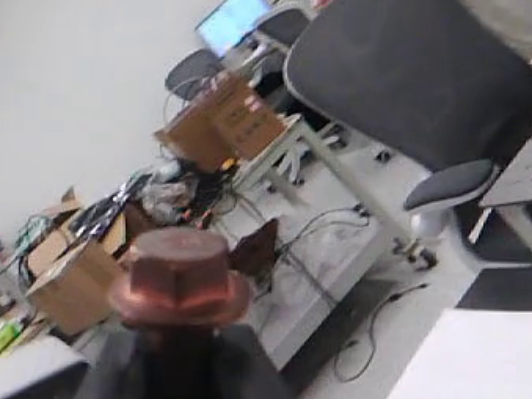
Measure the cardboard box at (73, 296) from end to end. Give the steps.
Real span ≈ 22.0 cm
Edge pixels: (50, 320), (112, 257)
Span in pixels = √((112 − 50)² + (320 − 257)²) = 88 px
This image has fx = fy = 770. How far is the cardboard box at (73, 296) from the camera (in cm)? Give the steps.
Distance from the camera = focal length × real span ÷ span in pixels = 770 × 22.0 ÷ 88 = 192.5 cm
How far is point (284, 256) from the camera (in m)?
2.48
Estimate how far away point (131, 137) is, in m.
3.57
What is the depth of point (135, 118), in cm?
359.6
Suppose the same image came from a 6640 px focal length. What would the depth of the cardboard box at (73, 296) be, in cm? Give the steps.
Distance from the camera = focal length × real span ÷ span in pixels = 6640 × 22.0 ÷ 88 = 1660.0 cm
